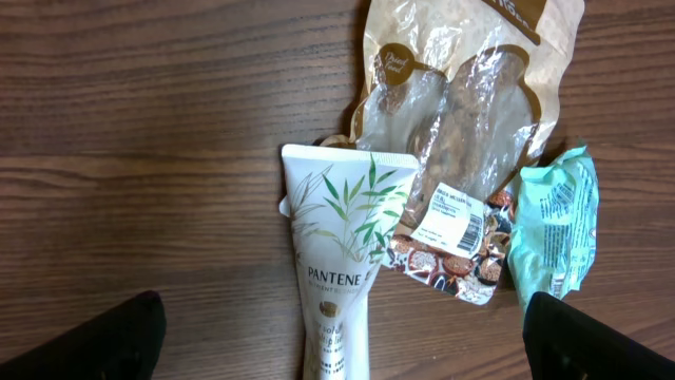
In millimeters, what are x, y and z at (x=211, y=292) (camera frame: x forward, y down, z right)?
(220, 66, -82)

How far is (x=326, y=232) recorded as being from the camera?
19.7 centimetres

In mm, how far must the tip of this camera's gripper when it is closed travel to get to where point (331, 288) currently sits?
106

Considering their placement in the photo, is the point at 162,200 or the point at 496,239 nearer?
the point at 162,200

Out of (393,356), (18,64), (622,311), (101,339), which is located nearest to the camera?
(101,339)

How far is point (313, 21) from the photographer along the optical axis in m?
0.21

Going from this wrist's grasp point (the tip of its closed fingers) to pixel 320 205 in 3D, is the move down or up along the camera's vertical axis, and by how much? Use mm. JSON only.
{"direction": "up", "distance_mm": 25}

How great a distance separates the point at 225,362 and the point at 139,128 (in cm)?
16.0

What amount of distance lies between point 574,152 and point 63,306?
1.119 feet

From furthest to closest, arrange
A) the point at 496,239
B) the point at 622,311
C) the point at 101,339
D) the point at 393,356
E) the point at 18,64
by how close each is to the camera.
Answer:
the point at 622,311 → the point at 393,356 → the point at 496,239 → the point at 18,64 → the point at 101,339

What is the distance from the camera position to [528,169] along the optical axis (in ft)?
0.75

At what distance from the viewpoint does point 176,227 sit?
208 millimetres

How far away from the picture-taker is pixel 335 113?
21.9 cm

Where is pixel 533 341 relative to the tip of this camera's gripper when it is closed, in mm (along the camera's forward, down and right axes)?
(-11, 4, 49)

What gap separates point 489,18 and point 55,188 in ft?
0.90

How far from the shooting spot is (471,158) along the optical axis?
219 mm

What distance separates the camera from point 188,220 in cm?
20.9

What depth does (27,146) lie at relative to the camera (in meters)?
0.18

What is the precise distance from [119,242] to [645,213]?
41.1cm

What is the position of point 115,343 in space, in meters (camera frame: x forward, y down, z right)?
(0.076, 0.035, -0.050)

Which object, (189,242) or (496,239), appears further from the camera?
(496,239)

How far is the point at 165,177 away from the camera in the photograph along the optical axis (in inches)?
7.93

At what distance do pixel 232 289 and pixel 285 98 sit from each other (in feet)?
0.42

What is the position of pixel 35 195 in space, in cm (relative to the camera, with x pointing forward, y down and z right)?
(18.7, 0.3, -16.8)

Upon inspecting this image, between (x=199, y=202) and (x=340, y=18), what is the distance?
5.57 inches

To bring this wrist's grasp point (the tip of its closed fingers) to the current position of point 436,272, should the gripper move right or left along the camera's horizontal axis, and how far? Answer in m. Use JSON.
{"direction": "right", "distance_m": 0.064}

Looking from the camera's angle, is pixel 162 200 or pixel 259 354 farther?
pixel 259 354
